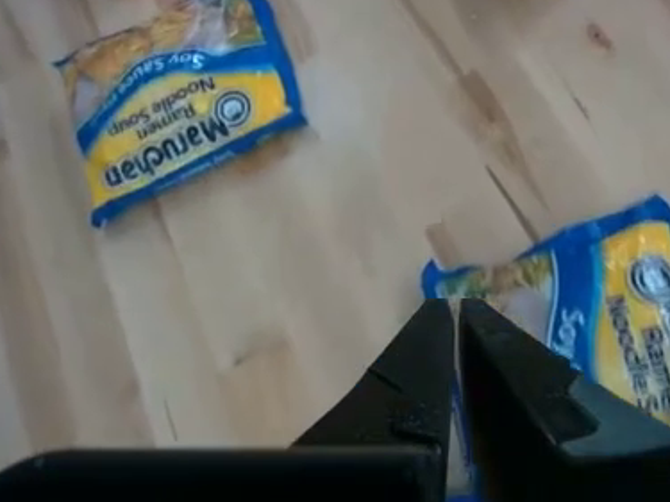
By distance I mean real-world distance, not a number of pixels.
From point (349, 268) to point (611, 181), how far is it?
136mm

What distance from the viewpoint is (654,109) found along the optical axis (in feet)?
0.856

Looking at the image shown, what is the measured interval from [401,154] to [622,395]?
0.525ft

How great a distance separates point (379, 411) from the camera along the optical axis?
0.215 feet

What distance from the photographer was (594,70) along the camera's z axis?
277mm

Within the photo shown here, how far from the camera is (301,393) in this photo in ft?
0.971

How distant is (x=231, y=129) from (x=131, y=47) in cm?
8.7

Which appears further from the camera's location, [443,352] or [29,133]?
[29,133]

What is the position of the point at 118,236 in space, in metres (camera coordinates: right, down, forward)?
(-0.126, -0.009, 0.364)

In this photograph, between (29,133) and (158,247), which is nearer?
(158,247)

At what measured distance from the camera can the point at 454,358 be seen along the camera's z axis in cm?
8.4

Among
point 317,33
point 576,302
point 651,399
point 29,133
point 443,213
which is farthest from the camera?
point 29,133

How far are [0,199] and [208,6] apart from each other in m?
0.190

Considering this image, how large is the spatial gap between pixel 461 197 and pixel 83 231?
232 millimetres

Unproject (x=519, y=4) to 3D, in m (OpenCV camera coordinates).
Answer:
(0.099, -0.133, 0.301)

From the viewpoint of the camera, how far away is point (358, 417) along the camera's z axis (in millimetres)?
65

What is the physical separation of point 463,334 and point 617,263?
0.576ft

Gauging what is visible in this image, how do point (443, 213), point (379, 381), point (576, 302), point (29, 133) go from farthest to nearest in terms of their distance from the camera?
point (29, 133), point (443, 213), point (576, 302), point (379, 381)

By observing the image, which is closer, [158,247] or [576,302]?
[576,302]

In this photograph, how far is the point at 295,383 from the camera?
11.74 inches

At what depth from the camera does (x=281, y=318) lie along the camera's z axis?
310 millimetres

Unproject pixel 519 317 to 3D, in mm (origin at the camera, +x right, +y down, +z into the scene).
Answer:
(78, 28, 241)

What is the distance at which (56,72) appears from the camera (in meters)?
0.421
